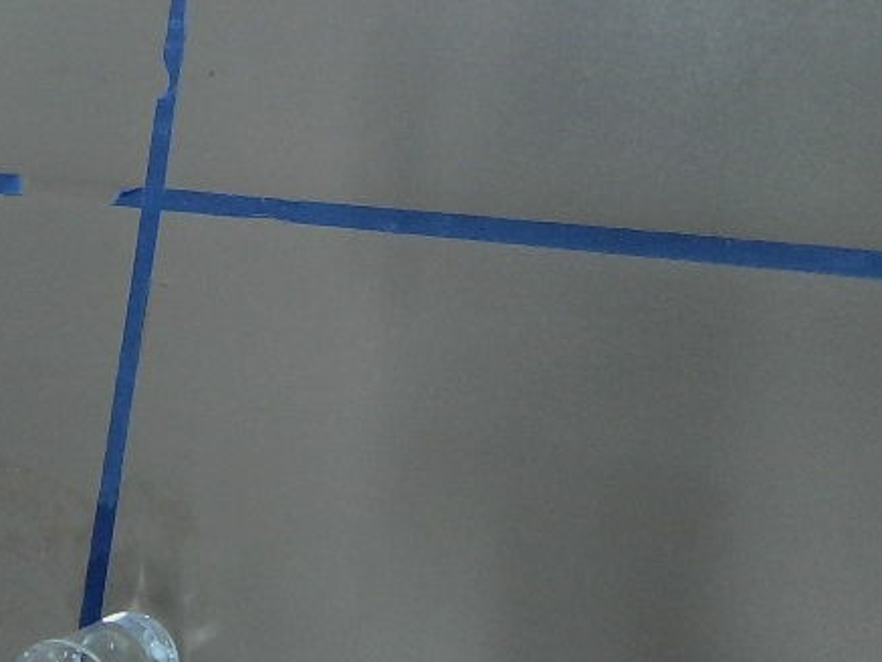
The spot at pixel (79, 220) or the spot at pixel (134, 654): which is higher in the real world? the spot at pixel (134, 654)
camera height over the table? 37.2 cm
